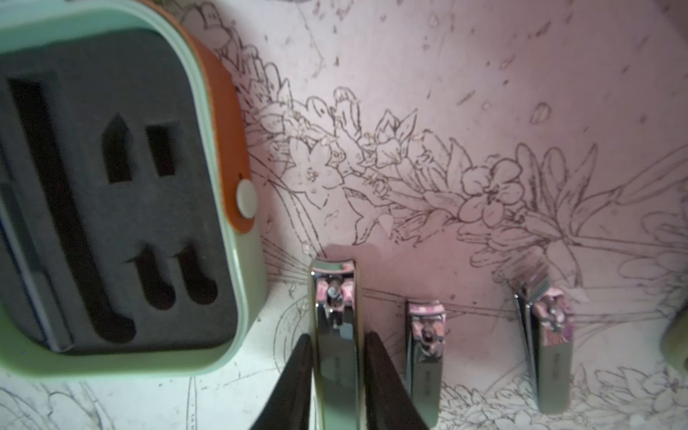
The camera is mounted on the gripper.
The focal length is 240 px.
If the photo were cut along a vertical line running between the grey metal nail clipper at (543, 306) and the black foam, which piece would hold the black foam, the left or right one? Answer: Left
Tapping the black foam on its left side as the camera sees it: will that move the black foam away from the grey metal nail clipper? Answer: No
